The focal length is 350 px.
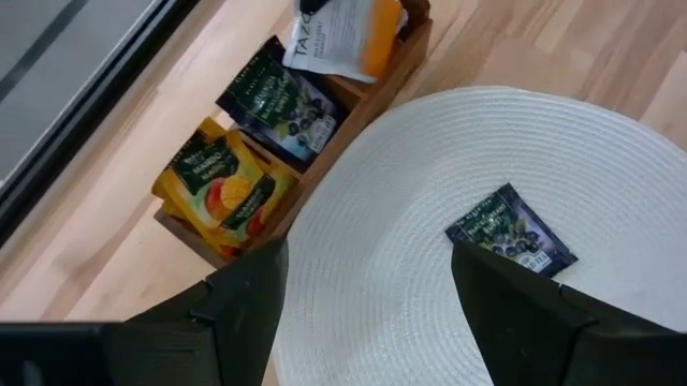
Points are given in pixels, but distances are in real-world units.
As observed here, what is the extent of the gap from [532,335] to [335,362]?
0.736 feet

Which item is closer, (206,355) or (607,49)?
(206,355)

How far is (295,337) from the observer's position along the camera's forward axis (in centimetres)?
27.2

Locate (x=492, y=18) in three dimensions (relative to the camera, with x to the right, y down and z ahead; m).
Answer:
(0.133, -0.161, 0.313)

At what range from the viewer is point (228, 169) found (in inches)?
9.59

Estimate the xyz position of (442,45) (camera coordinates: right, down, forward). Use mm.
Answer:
(87, -136, 313)

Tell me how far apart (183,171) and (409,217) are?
0.566 ft

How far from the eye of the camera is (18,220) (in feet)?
1.03

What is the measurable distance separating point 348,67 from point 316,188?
0.326ft

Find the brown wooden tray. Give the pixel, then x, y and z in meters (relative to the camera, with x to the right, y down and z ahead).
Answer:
[368, 95], at (0.018, -0.079, 0.276)

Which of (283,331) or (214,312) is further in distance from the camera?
(283,331)

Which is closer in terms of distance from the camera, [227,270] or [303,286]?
[227,270]

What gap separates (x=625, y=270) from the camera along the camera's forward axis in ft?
0.85

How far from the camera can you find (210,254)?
23.4 centimetres

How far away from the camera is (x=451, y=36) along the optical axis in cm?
31.4

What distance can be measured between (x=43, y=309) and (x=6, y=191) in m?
0.11

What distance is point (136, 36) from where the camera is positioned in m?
0.33

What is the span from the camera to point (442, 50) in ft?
1.02
